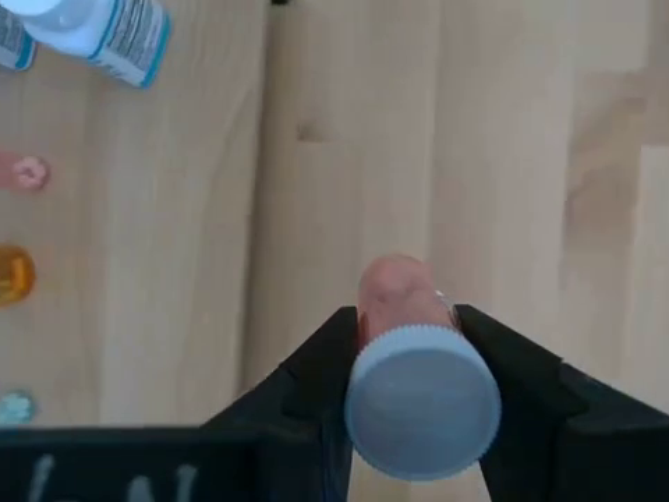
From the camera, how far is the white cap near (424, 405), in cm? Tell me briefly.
The depth is 7.3 centimetres.
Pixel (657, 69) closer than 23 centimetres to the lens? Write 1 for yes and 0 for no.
0
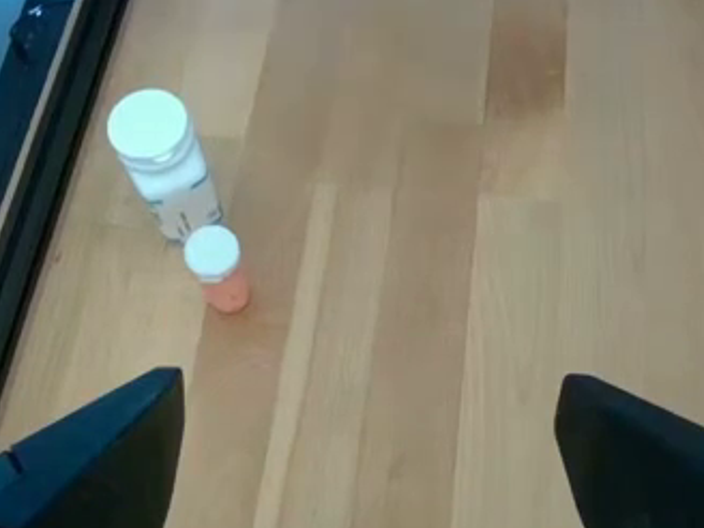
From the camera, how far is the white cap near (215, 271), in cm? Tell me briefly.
The depth is 32.1 centimetres.
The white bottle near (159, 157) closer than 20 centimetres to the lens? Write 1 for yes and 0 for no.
0
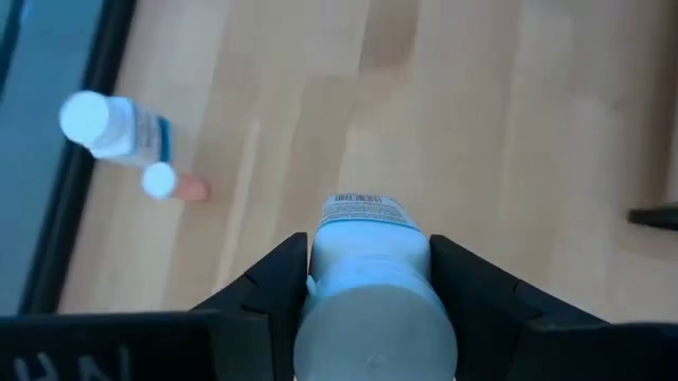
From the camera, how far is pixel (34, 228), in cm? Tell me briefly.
The depth is 31.8 centimetres.
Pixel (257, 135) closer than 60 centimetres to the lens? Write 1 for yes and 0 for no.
1
